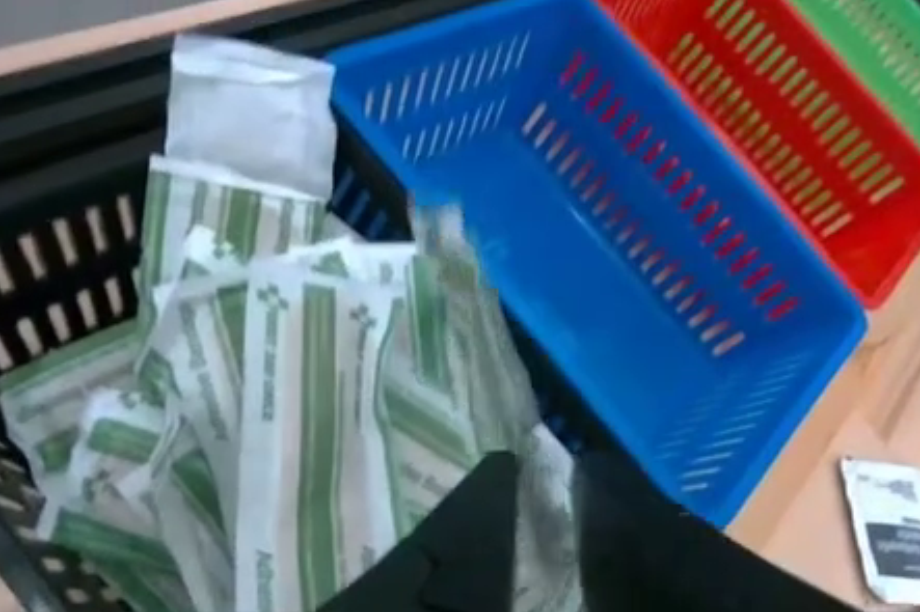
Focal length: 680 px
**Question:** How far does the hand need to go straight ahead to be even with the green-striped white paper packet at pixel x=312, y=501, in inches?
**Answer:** 0.4 in.

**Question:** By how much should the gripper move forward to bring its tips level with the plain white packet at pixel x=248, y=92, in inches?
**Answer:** 2.5 in.

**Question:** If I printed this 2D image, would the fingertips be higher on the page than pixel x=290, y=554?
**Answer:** Yes.

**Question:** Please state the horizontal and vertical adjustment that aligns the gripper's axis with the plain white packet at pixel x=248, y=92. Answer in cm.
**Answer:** 6.3 cm to the left, then 6.2 cm up.

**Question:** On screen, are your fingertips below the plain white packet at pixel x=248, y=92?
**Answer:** Yes.

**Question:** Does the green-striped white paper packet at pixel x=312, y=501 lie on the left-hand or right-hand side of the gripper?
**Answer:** Left.

